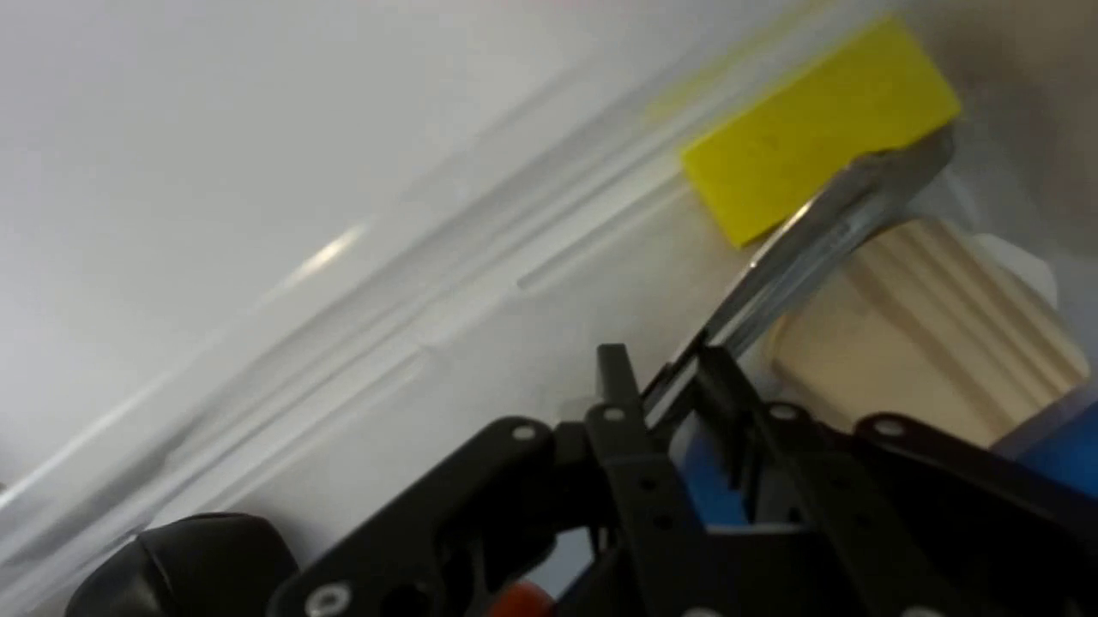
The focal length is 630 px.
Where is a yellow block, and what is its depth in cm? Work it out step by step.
Location: (871, 99)
Edge pixels: (787, 84), (842, 167)
Apparent size = √((842 − 787)² + (167 − 84)²) = 100 px
Physical size ≈ 2.5 cm
Depth = focal length × physical size ÷ apparent size = 630 × 2.5 ÷ 100 = 15.8 cm
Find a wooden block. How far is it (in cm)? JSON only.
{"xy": [924, 339], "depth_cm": 16.6}
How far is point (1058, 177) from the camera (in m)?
0.18
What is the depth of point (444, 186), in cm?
18.8
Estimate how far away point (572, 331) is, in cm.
19.8
